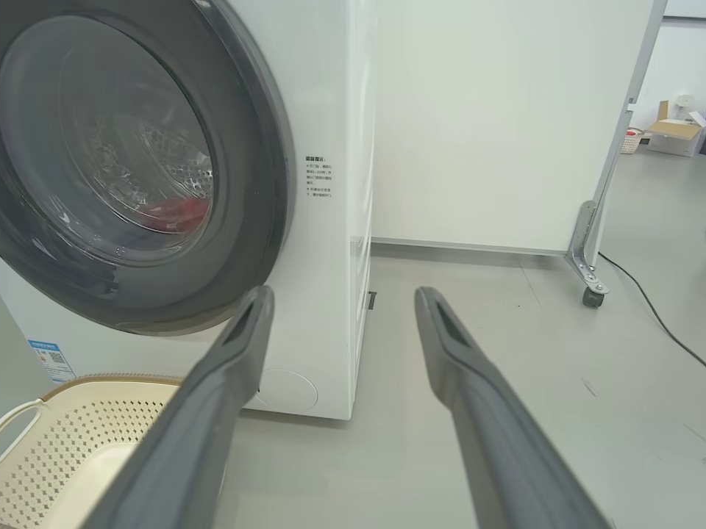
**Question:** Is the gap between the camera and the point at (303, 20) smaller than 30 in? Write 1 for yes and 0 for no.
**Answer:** 1

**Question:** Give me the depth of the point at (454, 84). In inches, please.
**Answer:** Roughly 34.9 in

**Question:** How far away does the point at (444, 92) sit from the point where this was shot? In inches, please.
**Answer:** Roughly 35.3 in

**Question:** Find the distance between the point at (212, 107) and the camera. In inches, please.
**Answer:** Roughly 13.7 in

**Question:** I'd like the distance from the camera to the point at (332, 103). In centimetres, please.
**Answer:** Roughly 36.6 cm

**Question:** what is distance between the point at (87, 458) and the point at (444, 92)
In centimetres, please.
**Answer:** Roughly 103.1 cm

